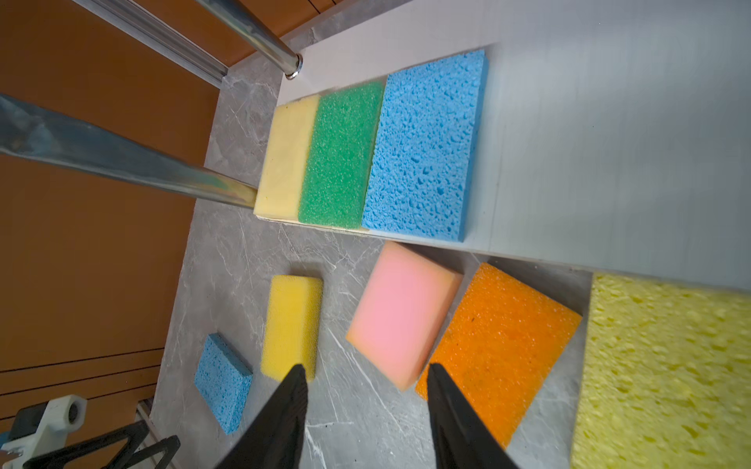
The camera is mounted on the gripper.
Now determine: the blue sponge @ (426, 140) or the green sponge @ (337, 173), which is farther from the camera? The green sponge.
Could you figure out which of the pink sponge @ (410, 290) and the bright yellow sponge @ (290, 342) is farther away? The bright yellow sponge.
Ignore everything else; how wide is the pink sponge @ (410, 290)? 2.9 inches.
